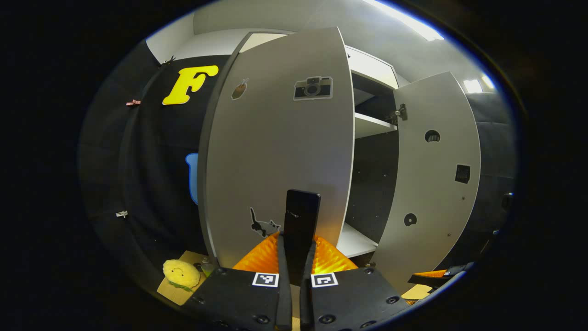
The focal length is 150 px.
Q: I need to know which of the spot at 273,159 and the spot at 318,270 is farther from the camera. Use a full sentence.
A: Checking the spot at 273,159 against the spot at 318,270, the farther from the camera turns out to be the spot at 273,159.
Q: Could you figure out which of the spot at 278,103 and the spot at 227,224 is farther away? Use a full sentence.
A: From the camera's viewpoint, the farther of the spot at 278,103 and the spot at 227,224 is the spot at 227,224.
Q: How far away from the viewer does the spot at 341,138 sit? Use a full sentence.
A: The spot at 341,138 lies at roughly 14.3 cm from the camera.
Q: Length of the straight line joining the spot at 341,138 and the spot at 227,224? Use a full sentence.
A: The vector from the spot at 341,138 to the spot at 227,224 has a length of 23.3 cm.
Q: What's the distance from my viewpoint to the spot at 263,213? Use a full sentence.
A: The depth of the spot at 263,213 is 18.3 cm.
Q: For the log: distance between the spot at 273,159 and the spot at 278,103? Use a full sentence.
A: Between the spot at 273,159 and the spot at 278,103, the distance is 8.5 cm.
